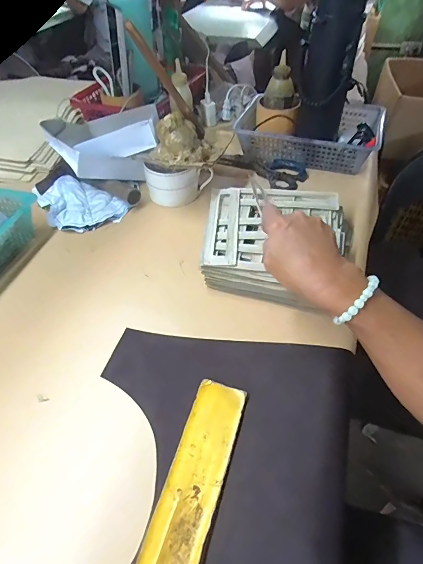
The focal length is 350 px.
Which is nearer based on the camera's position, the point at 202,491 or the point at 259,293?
the point at 202,491

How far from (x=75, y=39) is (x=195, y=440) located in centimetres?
247.9

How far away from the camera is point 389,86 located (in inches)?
56.71

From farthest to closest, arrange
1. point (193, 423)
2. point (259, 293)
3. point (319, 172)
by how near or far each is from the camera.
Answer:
point (319, 172), point (259, 293), point (193, 423)

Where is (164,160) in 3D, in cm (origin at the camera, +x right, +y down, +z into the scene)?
(-6.8, -17.6, 50.4)

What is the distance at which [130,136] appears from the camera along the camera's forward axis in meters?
0.520

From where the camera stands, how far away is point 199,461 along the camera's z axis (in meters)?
0.305

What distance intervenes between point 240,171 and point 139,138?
0.181 metres

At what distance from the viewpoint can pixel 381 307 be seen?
0.293 meters

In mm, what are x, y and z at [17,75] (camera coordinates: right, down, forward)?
(-848, -905, 1521)

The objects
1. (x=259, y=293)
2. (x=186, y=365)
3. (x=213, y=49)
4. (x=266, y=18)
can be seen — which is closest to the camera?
(x=186, y=365)

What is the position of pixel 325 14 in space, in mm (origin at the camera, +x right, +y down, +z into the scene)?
(158, -370, 480)

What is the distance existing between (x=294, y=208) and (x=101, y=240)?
277 millimetres

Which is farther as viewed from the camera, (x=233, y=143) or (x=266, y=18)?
(x=266, y=18)

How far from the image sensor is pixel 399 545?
349 mm

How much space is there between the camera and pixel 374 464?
1039 mm

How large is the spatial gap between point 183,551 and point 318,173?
579mm

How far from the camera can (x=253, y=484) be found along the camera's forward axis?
290mm

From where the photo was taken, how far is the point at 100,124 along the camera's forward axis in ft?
2.043

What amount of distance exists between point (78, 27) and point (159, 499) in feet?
8.157

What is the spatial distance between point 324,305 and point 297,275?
0.118 ft

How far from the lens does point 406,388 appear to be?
0.977 ft
